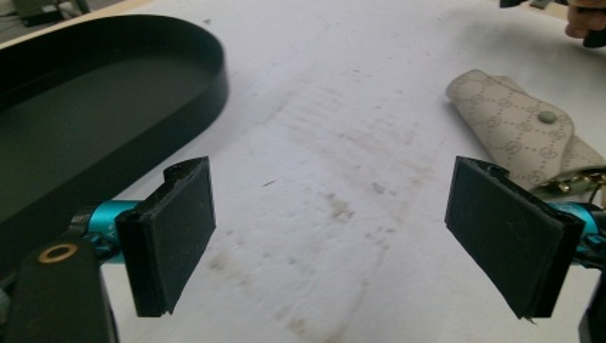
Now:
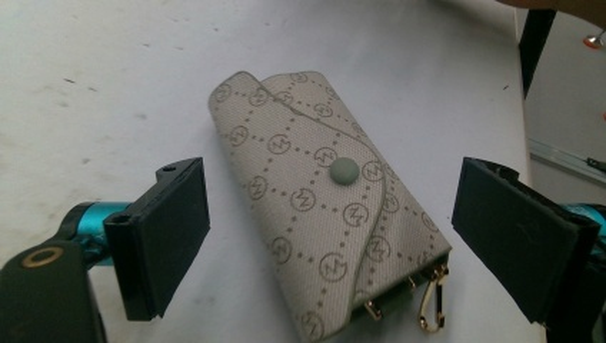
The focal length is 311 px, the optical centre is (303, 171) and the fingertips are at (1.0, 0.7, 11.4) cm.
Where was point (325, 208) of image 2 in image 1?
[538, 131]
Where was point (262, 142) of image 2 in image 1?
[494, 102]
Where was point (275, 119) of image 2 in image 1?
[500, 92]
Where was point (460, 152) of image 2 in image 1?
out of view
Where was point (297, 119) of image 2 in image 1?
[514, 93]
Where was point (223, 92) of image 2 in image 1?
[462, 79]
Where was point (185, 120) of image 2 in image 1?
[426, 95]
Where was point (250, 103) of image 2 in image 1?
[483, 84]
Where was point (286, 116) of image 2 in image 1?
[507, 91]
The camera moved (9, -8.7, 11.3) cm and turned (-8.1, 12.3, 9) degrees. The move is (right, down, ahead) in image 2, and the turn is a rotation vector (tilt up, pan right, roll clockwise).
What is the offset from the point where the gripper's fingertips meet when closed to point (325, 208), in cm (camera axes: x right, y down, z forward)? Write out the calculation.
In image 1: (538, 131)
Lens distortion: small
Without the rotation = (538, 131) rotated by (8.1, -12.3, -9) degrees = (441, 64)
Shift in y = 64 - 208 = -144 px
Pixels from centre = 64 - 171 = -107 px
Depth = (focal length * move down - pixels from centre * move ahead) / shift = (311 * (-8.7) - (-107) * 11.3) / (-144) = (-2705.7 - (-1209.1)) / (-144) = -1496.6 / (-144) = 10.4 cm
Right of the camera = (x - centre x) * depth / focal length = (325 - 303) * 10.4 / 311 = 0.7 cm
Down from the camera = (y - centre y) * depth / focal length = (208 - 171) * 10.4 / 311 = 1.2 cm
From the fingertips = (right, down, depth) - fingertips = (0.7, 1.2, 10.4) - (1.0, 0.7, 11.4) = (-0.3, 0.5, -1.0) cm
If I closed now, would that point be between the fingertips? yes
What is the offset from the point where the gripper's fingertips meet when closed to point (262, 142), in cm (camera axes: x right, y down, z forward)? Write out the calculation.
In image 1: (494, 102)
Lens distortion: small
Without the rotation = (494, 102) rotated by (8.1, -12.3, -9) degrees = (403, 40)
Shift in x = 403 - 262 = 141 px
Pixels from centre = 403 - 303 = 100 px
Depth = (focal length * move right - pixels from centre * move ahead) / shift = (311 * 9 - 100 * 11.3) / 141 = (2799 - 1130) / 141 = 1669 / 141 = 11.8 cm
Right of the camera = (x - centre x) * depth / focal length = (262 - 303) * 11.8 / 311 = -1.6 cm
Down from the camera = (y - centre y) * depth / focal length = (142 - 171) * 11.8 / 311 = -1.1 cm
From the fingertips = (right, down, depth) - fingertips = (-1.6, -1.1, 11.8) - (1.0, 0.7, 11.4) = (-2.6, -1.8, 0.4) cm
If I closed now, would that point be between the fingertips? maybe
